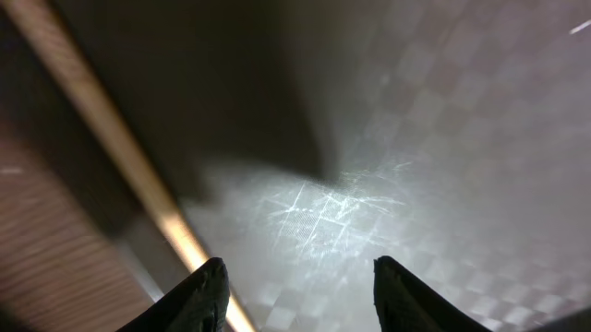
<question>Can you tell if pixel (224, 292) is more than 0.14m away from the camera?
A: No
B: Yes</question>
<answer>A: No</answer>
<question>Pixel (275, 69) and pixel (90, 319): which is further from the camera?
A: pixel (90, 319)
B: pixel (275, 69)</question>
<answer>A: pixel (90, 319)</answer>
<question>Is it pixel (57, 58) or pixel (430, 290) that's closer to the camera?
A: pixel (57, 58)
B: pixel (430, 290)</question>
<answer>B: pixel (430, 290)</answer>
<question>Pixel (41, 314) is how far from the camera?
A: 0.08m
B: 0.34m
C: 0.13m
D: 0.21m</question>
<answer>C: 0.13m</answer>
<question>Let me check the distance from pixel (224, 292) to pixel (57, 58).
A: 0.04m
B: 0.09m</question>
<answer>B: 0.09m</answer>
